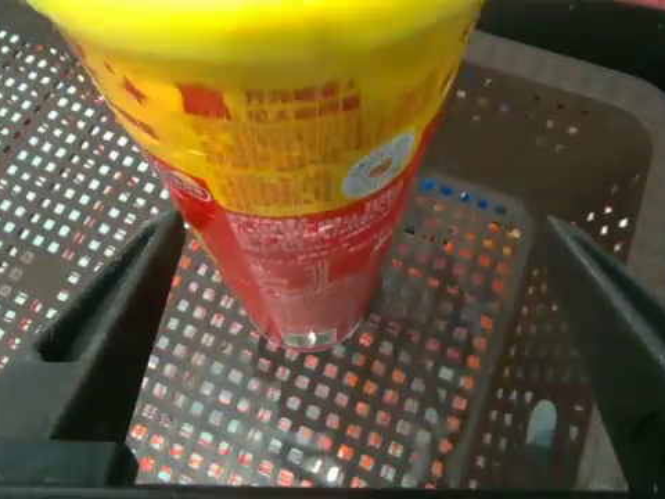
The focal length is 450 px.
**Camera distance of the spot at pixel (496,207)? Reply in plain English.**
It's about 0.255 m away.

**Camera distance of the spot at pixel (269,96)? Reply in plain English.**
It's about 0.058 m away.

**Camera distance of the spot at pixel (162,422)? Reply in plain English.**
It's about 0.227 m away.

